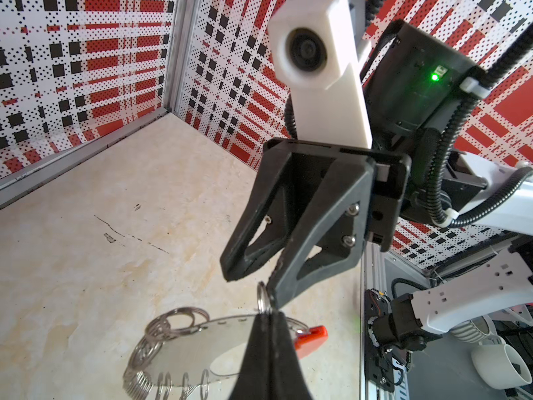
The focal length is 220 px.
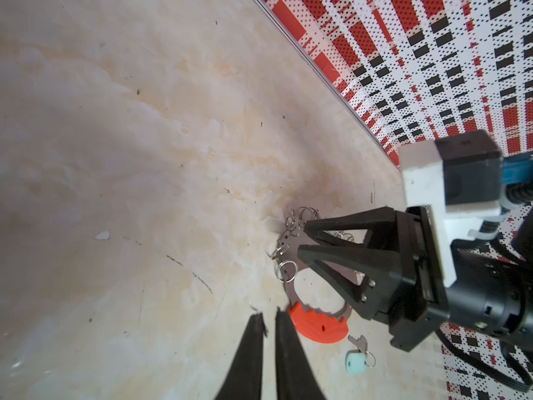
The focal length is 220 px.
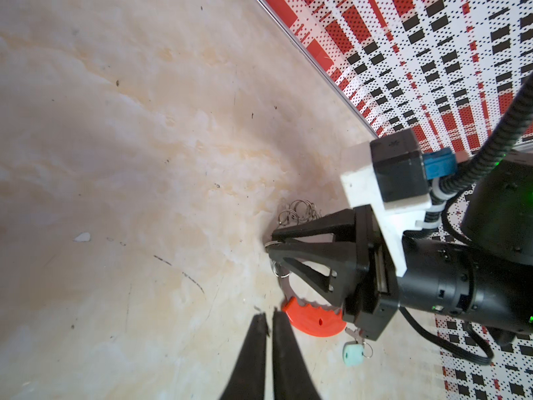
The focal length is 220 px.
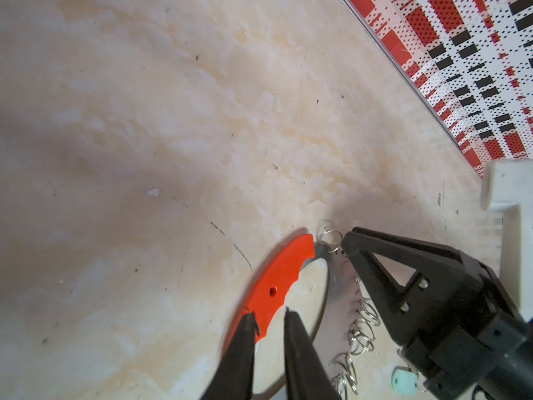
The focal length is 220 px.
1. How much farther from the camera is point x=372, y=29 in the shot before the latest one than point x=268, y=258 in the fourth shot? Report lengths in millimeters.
208 millimeters
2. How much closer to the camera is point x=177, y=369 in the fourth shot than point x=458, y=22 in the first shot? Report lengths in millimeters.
277 millimeters
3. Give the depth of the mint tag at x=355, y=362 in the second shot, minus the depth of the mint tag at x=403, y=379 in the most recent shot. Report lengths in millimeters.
42 millimeters
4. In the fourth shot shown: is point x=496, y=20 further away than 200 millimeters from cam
yes
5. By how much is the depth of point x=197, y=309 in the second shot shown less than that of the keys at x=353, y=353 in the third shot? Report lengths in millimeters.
129 millimeters
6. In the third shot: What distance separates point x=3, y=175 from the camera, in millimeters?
117 millimeters
